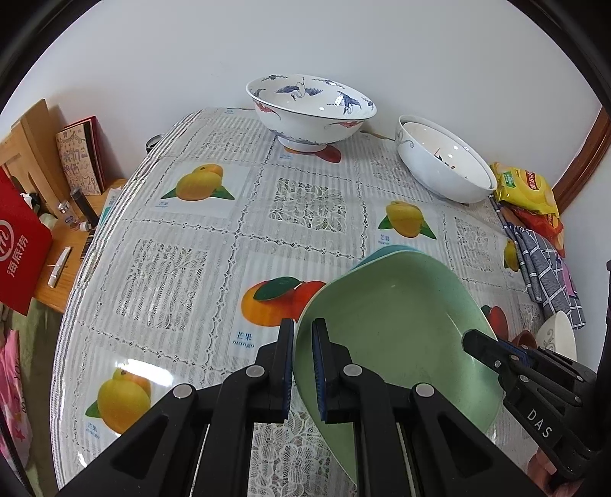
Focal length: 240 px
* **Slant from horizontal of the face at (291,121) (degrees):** 67
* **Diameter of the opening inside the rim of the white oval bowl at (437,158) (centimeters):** 18.7
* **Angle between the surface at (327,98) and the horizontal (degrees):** 68
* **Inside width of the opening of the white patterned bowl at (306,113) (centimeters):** 16.8
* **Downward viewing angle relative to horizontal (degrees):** 55
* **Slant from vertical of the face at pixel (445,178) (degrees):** 20
